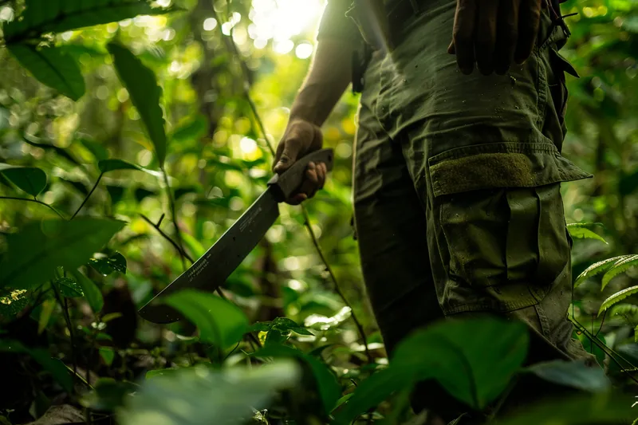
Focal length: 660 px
**Question:** Distance from camera: which is greater, the machete located at (234, 240) or the cargo pants pocket located at (500, 224)?
**Answer:** machete

**Question:** How far is the pocket flap located at (500, 167) from me, looking through this camera (mm)? Leave out the unit.
**Answer:** 809

**Question:** Any idea how far the green leaf located at (448, 364) is from the cargo pants pocket located at (500, 224) (mm)? Leave out the unit.
**Answer:** 296

**Question:** Which has the lower depth value, the green leaf located at (448, 364) or pixel (490, 264)?
**Answer:** green leaf located at (448, 364)

**Question:** Tell me how far into the scene pixel (466, 90) sits, measured from the camera. Measure in mm. Leave out the unit.
**Answer:** 850

